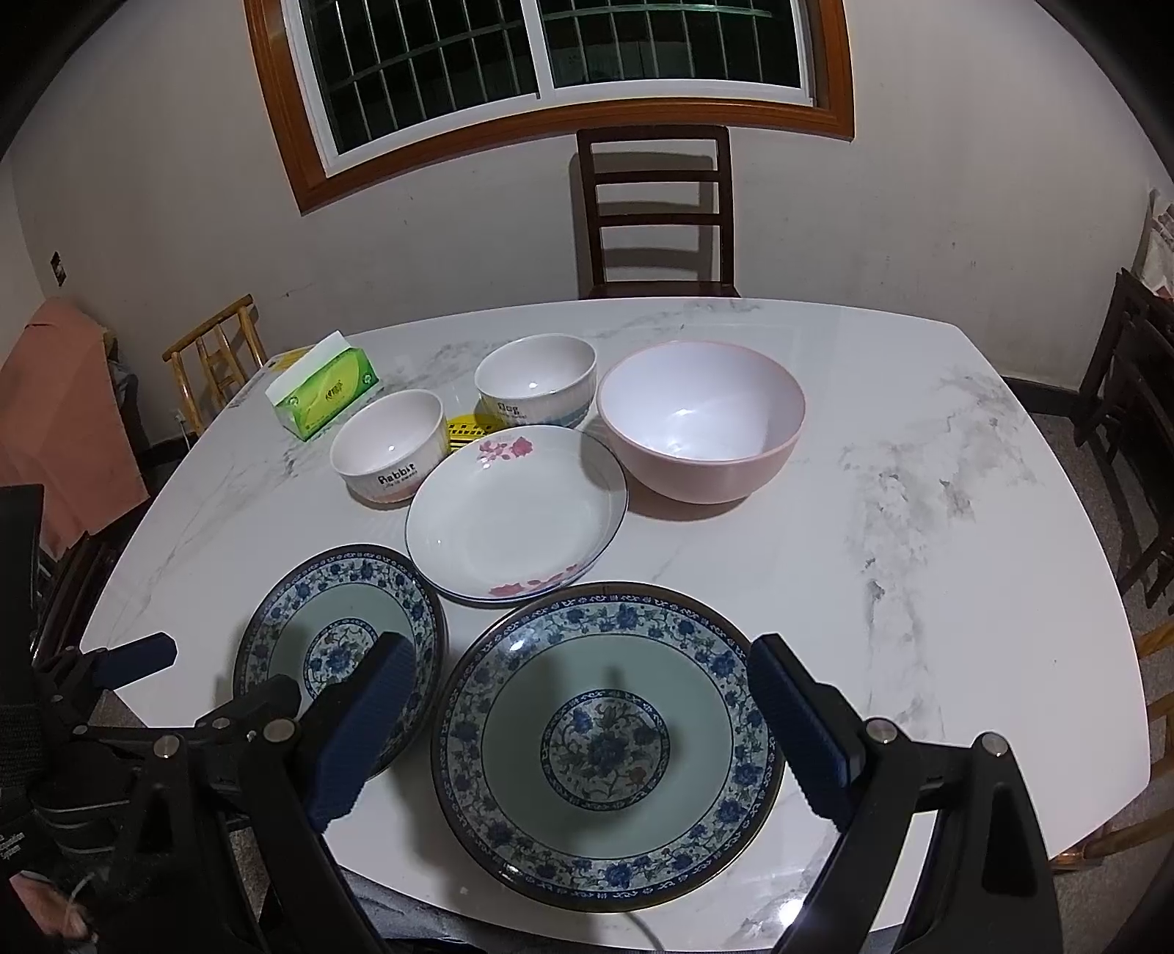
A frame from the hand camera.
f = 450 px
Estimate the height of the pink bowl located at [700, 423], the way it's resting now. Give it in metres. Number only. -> 0.082
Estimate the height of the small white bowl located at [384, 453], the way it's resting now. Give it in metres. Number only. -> 0.062
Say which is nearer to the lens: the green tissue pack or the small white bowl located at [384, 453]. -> small white bowl
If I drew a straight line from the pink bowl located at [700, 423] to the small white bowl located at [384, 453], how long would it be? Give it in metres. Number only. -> 0.302
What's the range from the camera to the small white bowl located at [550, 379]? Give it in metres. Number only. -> 0.448
